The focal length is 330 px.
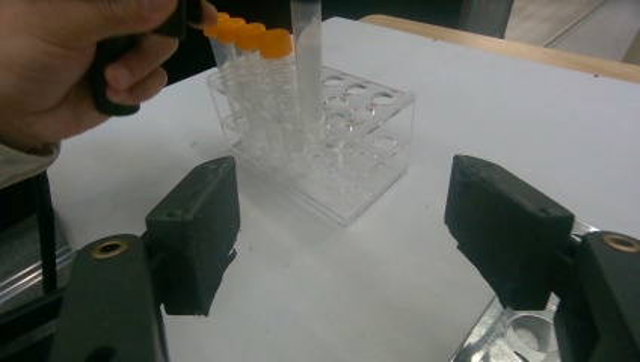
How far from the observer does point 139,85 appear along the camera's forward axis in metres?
0.201

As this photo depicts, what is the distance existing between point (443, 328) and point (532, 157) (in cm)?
17.8

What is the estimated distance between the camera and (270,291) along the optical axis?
0.687 ft

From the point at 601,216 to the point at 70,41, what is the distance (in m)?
0.338

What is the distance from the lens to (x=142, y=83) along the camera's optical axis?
0.201 m

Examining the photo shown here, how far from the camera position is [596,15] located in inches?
90.98

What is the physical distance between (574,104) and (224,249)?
379 mm

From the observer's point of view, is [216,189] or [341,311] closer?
[216,189]

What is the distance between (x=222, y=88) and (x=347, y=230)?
0.154 m

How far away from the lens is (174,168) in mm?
311

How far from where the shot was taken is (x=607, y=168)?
260 mm

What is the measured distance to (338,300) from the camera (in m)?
0.201

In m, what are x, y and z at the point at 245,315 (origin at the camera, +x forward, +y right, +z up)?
(0.199, -0.045, -0.082)

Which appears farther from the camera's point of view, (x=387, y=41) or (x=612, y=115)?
(x=387, y=41)

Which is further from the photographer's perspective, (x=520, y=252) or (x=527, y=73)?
(x=527, y=73)

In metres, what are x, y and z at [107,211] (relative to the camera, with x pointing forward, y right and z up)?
(0.276, -0.179, -0.026)

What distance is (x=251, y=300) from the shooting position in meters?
0.206
